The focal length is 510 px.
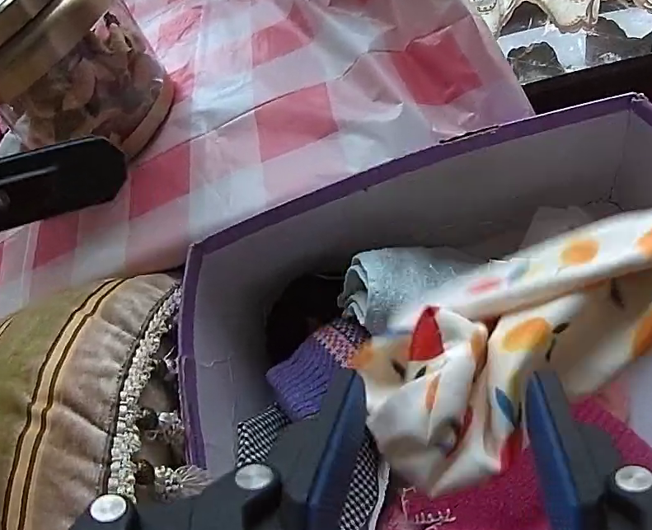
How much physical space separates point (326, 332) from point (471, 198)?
0.415 ft

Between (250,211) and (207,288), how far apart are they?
0.179 feet

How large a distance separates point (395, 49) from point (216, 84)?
15.5 centimetres

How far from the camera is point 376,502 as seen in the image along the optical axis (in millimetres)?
284

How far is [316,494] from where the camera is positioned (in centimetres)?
8.3

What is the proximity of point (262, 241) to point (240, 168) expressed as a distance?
60mm

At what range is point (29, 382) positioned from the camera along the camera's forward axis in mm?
221

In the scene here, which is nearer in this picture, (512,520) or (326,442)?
(326,442)

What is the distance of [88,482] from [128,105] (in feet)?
0.94

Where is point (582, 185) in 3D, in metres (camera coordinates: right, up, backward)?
(0.172, 0.054, -0.309)

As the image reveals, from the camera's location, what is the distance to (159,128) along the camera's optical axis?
1.306 feet

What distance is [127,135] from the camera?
1.245 feet

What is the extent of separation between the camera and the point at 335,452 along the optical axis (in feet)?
0.31

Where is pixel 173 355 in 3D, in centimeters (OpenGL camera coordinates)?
(-8.8, -5.0, -27.6)

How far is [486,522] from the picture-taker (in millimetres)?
254

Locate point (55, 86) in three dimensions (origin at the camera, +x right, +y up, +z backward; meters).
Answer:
(-0.209, 0.125, -0.324)

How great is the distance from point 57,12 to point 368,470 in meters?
0.36

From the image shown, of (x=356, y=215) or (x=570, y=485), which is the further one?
(x=356, y=215)

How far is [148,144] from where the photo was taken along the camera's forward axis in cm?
39.3

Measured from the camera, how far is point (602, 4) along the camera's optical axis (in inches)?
37.04

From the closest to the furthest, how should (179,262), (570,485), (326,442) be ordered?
(570,485)
(326,442)
(179,262)

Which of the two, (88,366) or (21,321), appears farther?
(21,321)

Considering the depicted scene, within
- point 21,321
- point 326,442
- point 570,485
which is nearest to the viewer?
point 570,485
